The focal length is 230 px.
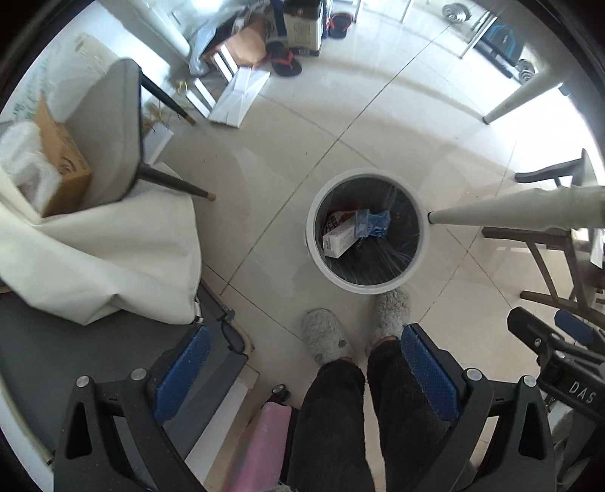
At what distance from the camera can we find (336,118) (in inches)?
26.80

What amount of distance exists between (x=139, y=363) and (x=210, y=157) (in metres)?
0.678

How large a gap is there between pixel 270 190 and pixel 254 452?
761mm

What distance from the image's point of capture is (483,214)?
1.275 ft

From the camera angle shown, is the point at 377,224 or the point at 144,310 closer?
the point at 144,310

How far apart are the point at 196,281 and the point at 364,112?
0.758 meters

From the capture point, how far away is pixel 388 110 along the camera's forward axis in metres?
0.666

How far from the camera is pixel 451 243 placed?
680 mm

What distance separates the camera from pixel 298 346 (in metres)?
0.734

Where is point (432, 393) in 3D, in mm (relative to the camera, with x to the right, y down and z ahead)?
(53, 57, 73)

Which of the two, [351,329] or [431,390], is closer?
[431,390]

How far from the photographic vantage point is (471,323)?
69.0cm

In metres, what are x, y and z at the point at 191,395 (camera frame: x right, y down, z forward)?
(-0.242, 0.297, 0.390)

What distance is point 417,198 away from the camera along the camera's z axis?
42.5cm

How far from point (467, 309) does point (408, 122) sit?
28.08 inches

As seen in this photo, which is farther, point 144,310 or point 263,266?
point 263,266

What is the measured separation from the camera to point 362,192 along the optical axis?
0.518 m

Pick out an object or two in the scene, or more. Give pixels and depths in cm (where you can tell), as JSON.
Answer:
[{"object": "cream sheet", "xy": [114, 257], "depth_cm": 33.4}, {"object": "pale tiled floor", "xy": [340, 114], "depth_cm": 67.9}, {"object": "grey chair", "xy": [114, 125]}, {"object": "red-and-black sandal", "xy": [284, 61], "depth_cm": 63.3}, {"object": "round white bin", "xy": [365, 288], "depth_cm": 45.4}, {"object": "cardboard box", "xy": [62, 163]}]
